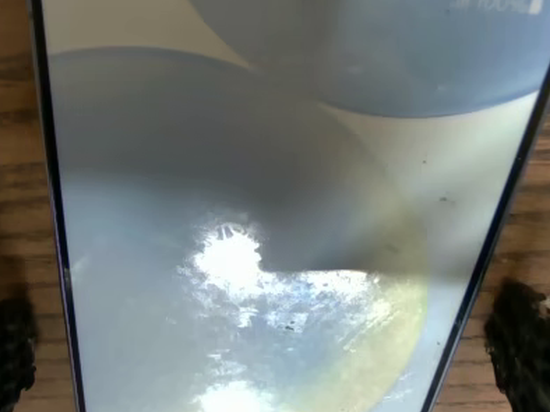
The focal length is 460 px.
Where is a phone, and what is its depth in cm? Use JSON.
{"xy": [296, 83], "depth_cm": 6.7}
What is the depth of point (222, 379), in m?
0.09
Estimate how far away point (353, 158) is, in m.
0.07
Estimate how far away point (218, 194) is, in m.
0.07
